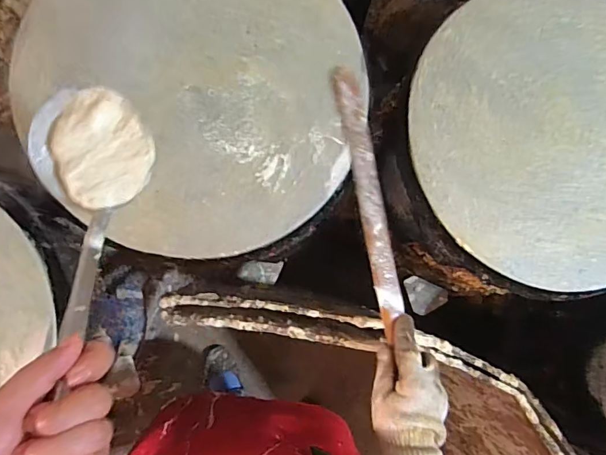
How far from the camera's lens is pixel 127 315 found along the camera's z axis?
802mm

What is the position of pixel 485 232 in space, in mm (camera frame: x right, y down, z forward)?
(213, 8, 523)

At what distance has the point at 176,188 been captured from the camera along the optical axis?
1.694 ft

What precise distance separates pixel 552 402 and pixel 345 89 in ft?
2.266

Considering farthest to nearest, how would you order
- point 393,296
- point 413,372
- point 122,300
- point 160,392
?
1. point 160,392
2. point 122,300
3. point 393,296
4. point 413,372

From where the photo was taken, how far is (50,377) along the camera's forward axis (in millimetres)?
271

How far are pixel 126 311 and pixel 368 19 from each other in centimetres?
94.2

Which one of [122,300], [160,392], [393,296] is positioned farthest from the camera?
[160,392]

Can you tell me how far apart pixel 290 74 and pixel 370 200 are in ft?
0.548

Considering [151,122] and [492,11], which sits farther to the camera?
[492,11]

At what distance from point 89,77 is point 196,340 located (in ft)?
3.039

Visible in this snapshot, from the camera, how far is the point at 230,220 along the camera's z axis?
1.699 feet

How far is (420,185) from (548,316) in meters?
0.494

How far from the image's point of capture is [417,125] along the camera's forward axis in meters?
0.546

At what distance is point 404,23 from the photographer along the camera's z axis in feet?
3.884

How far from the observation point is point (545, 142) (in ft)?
1.799

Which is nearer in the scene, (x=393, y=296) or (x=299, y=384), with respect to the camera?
(x=393, y=296)

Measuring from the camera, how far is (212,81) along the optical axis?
1.737 ft

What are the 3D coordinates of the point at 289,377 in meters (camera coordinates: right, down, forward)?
(-0.040, 0.450, 1.338)

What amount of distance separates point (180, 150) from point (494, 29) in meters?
0.402

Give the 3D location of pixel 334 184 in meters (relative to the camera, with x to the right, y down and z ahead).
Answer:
(0.036, -0.048, 0.530)

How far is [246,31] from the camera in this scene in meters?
0.544

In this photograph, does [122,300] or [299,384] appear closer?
[122,300]
